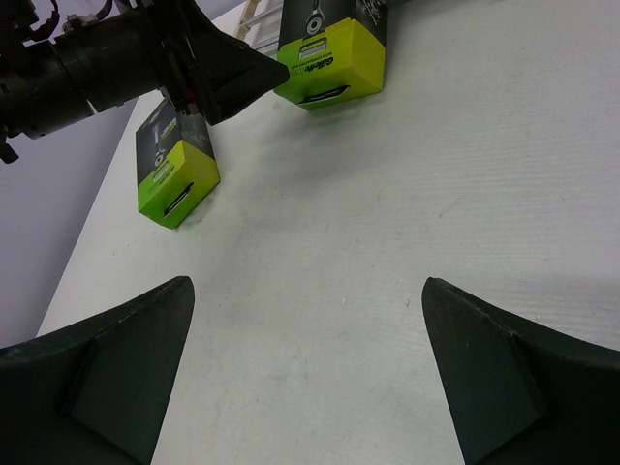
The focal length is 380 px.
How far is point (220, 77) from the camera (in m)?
0.300
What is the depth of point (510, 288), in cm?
23.2
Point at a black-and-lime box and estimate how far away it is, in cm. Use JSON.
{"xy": [332, 39], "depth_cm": 33.9}
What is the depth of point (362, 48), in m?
0.340
